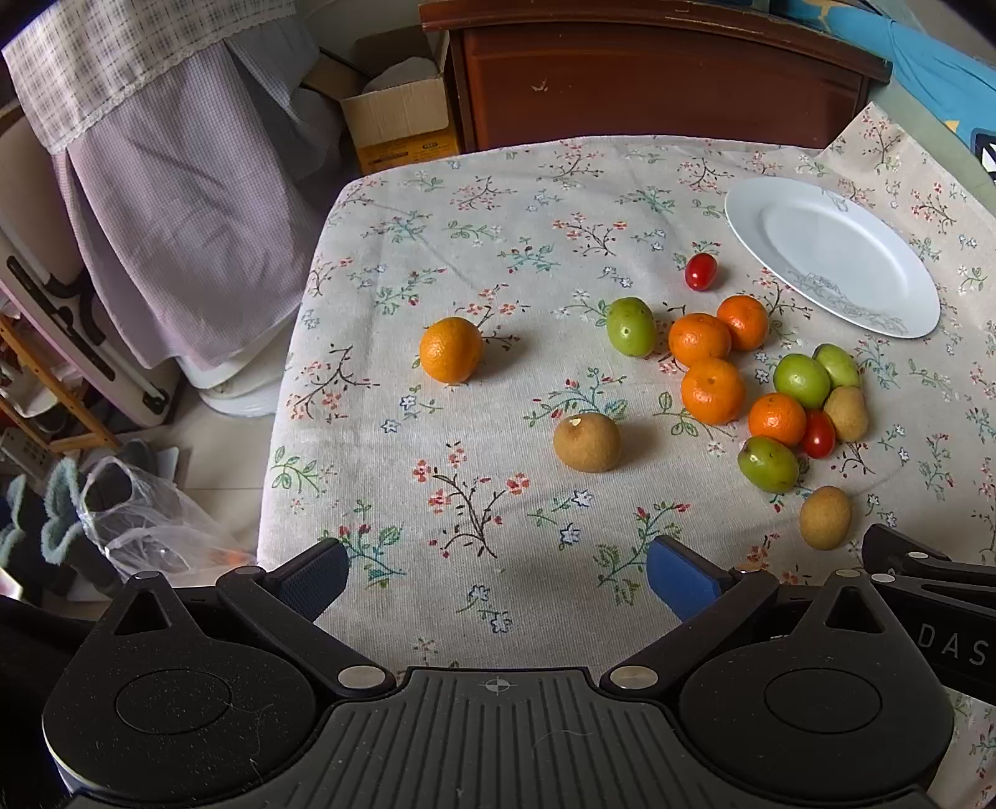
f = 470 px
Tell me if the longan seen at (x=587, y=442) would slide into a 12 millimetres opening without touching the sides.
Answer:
no
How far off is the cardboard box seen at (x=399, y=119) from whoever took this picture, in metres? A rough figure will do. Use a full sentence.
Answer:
Relative to the camera, the cardboard box seen at (x=399, y=119) sits at a depth of 0.46 metres.
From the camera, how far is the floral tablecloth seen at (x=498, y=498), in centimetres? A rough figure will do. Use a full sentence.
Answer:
The range from the camera to the floral tablecloth seen at (x=498, y=498) is 21 centimetres.
